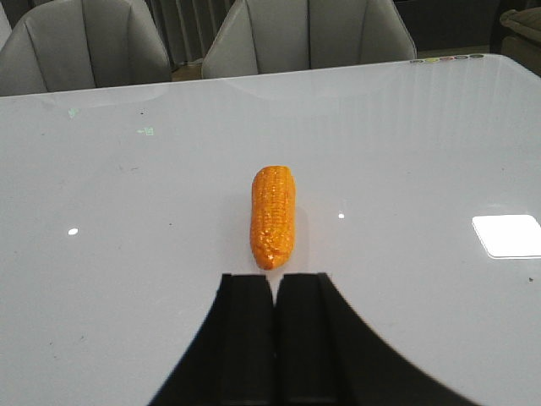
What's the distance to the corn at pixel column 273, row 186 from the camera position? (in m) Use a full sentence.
From the lens, the corn at pixel column 273, row 186 is about 0.40 m away.
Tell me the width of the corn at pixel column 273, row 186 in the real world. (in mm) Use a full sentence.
Edge to edge, the corn at pixel column 273, row 186 spans 38 mm.
